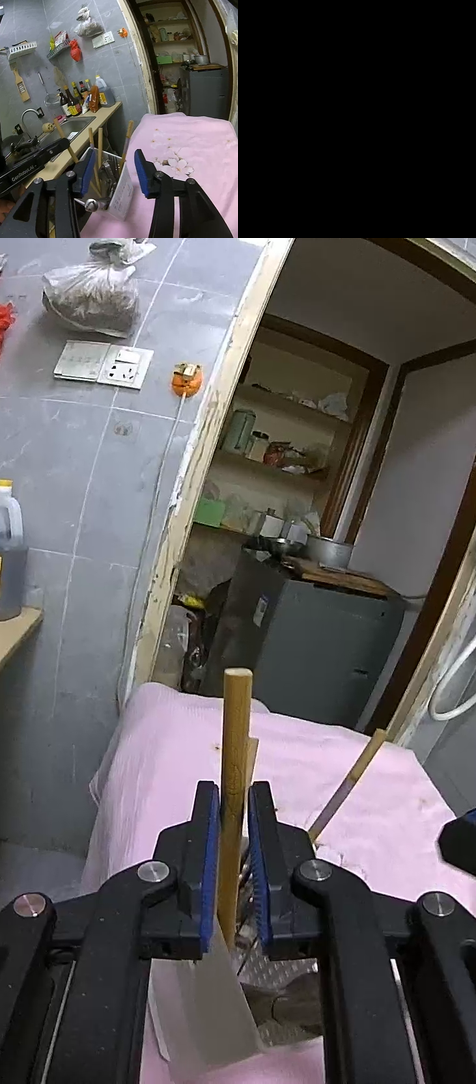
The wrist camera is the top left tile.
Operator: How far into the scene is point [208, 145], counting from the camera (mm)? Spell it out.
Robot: three hundred nine millimetres
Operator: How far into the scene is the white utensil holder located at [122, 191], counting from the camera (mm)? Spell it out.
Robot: one hundred eighty-one millimetres
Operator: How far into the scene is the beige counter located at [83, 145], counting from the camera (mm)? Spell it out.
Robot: five hundred twenty-five millimetres
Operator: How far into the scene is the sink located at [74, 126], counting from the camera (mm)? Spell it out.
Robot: eight hundred sixty-three millimetres
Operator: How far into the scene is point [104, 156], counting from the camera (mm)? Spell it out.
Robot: two hundred twenty-seven millimetres
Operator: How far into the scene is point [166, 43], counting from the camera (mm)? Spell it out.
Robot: one thousand four hundred ninety-four millimetres
